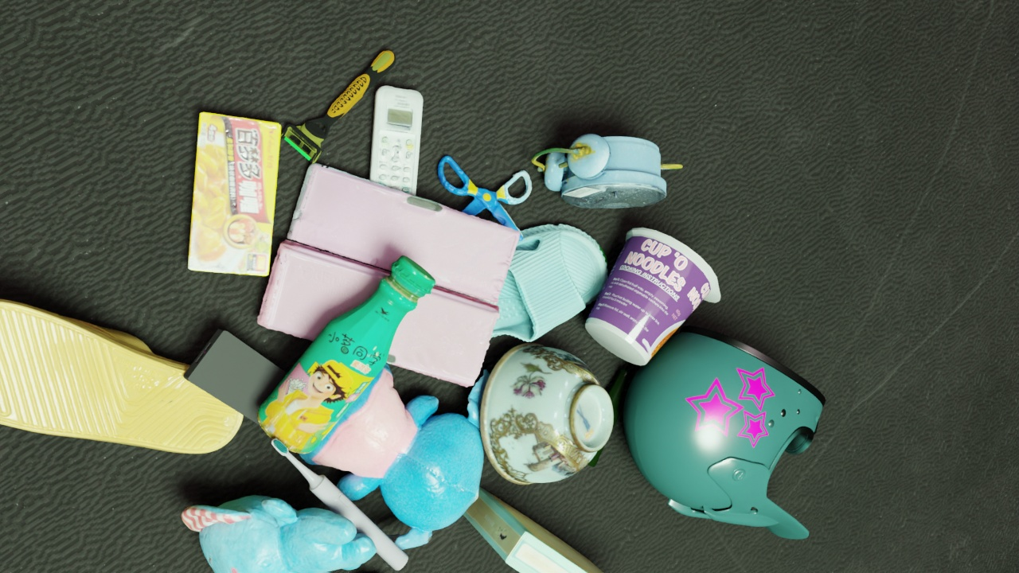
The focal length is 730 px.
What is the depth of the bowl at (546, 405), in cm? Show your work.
Endpoints: (534, 343), (534, 484)
True size ≈ 15.5 cm
Apparent size = 484 - 343 = 141 px
Depth = focal length * true size / apparent size = 730 * 15.5 / 141 = 80.2 cm
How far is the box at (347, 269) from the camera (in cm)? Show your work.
Endpoints: (278, 246), (498, 312)
True size ≈ 23.5 cm
Apparent size = sqrt((498 - 278)^2 + (312 - 246)^2) = 230 px
Depth = focal length * true size / apparent size = 730 * 23.5 / 230 = 74.6 cm
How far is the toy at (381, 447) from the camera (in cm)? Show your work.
Endpoints: (352, 406), (466, 510)
True size ≈ 16.5 cm
Apparent size = sqrt((466 - 352)^2 + (510 - 406)^2) = 154 px
Depth = focal length * true size / apparent size = 730 * 16.5 / 154 = 78.2 cm
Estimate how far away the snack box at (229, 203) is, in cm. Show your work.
Endpoints: (241, 117), (229, 274)
True size ≈ 15.4 cm
Apparent size = sqrt((241 - 229)^2 + (274 - 117)^2) = 157 px
Depth = focal length * true size / apparent size = 730 * 15.4 / 157 = 71.6 cm
